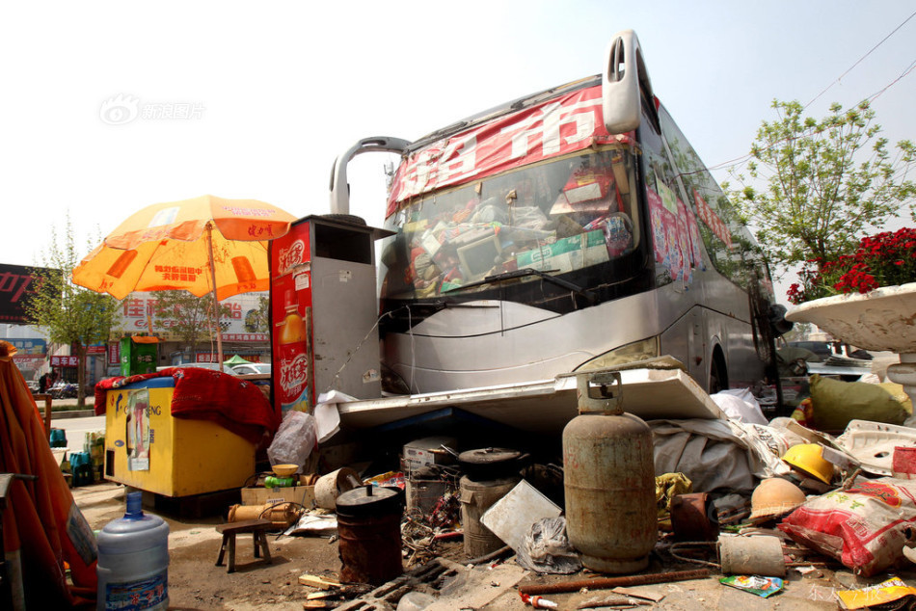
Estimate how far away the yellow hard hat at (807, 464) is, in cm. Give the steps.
Edges: (784, 453), (832, 478)
Real size ≈ 38.2 cm
Apparent size = √((832 − 784)² + (478 − 453)²) = 54 px
Focal length ≈ 540 px
Distance = focal length × real size / apparent size = 540 × 38.2 / 54 = 382.0 cm
